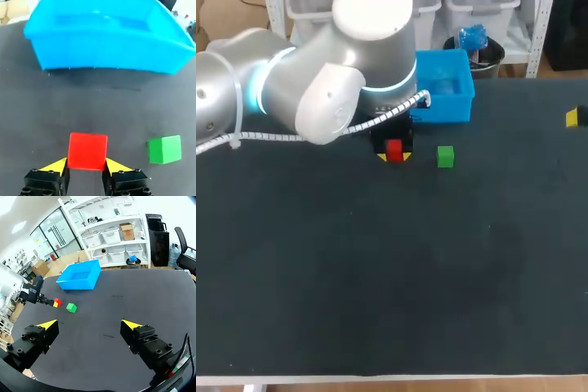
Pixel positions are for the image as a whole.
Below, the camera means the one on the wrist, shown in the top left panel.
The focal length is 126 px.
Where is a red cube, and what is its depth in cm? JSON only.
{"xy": [87, 151], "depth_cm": 11.1}
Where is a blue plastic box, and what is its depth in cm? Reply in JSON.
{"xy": [105, 55], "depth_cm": 14.3}
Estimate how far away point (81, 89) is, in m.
0.158
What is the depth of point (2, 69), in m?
0.164
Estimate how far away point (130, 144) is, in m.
0.141
